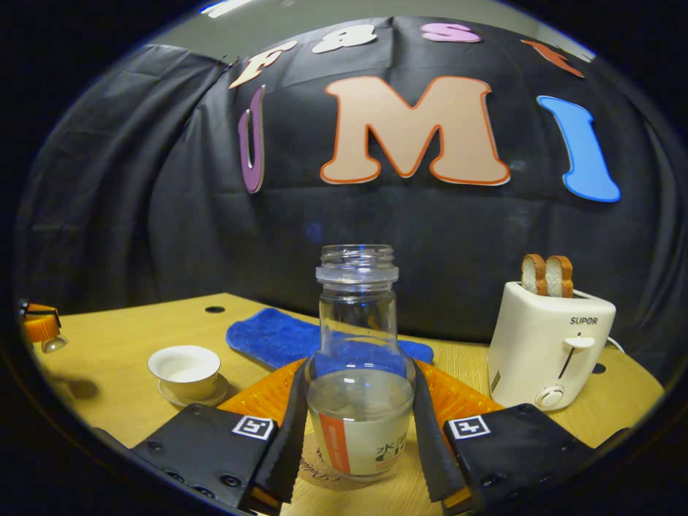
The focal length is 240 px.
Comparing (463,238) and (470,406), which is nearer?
(470,406)

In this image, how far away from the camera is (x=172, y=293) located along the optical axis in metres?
0.75

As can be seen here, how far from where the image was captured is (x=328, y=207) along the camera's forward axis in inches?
19.95

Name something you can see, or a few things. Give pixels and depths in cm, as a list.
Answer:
- white toaster [549, 351]: 15.4 cm

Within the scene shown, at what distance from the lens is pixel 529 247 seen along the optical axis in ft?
1.11

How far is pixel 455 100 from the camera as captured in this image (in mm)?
346

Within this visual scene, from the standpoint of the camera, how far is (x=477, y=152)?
1.153 ft

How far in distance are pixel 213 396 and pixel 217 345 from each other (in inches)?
7.68

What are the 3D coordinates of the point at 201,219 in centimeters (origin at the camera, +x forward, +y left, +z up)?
(68.2, 48.9, 15.0)

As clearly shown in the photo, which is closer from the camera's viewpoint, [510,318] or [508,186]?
[510,318]

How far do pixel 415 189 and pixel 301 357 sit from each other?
0.39 m

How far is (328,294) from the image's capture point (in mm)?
114

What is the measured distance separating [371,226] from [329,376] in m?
0.40

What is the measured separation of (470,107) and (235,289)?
32.73 inches

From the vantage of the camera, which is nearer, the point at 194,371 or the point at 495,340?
the point at 194,371

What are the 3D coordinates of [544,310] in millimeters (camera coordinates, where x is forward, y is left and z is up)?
(169, -205, -60)

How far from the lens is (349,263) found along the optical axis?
112mm

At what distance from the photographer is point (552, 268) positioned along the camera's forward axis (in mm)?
244
